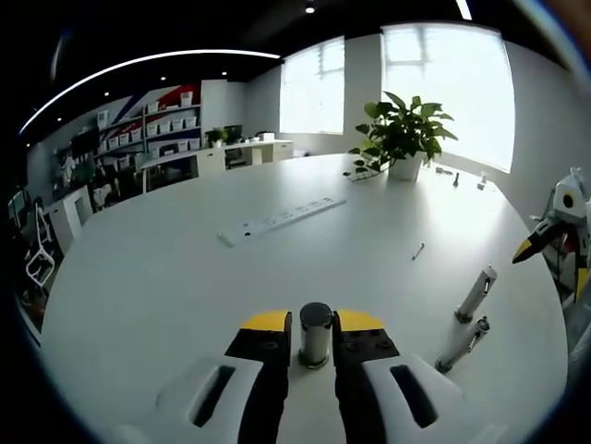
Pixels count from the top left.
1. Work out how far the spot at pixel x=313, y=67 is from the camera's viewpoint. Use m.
2.839 m
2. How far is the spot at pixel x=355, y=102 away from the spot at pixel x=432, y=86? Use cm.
118.9 cm
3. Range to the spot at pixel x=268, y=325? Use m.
0.093 m
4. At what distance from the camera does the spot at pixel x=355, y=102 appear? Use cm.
242.7 cm
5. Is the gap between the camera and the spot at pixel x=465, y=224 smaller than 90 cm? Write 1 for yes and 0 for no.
1
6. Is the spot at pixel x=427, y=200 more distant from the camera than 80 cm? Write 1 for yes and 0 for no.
0
